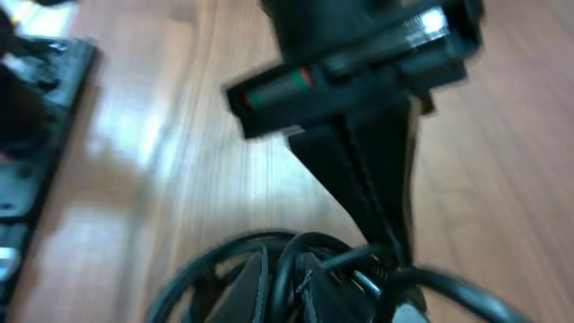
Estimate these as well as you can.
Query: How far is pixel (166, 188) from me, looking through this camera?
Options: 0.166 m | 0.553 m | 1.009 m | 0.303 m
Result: 0.303 m
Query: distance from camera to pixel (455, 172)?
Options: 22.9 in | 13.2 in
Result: 13.2 in
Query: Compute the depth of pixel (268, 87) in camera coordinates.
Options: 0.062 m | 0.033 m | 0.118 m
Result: 0.118 m
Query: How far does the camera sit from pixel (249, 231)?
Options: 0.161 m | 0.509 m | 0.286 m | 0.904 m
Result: 0.286 m
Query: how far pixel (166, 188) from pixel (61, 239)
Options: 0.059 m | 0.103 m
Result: 0.103 m
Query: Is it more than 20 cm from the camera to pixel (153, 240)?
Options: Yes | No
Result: Yes
